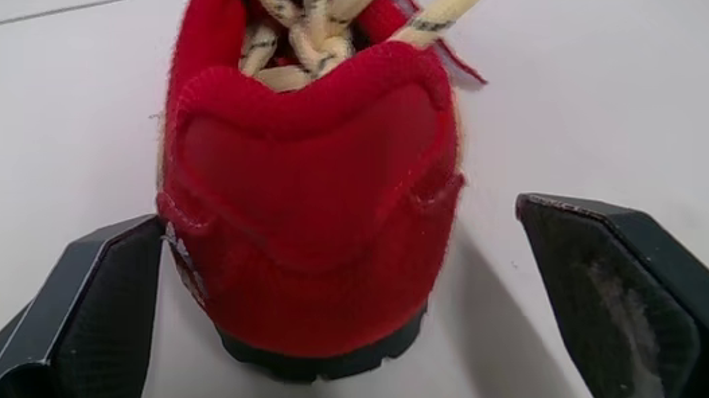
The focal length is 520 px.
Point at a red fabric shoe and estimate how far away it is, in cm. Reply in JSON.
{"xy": [308, 198], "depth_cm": 7.6}
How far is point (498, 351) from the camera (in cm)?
10.6
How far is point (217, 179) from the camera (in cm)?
8.0
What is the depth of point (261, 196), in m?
0.078
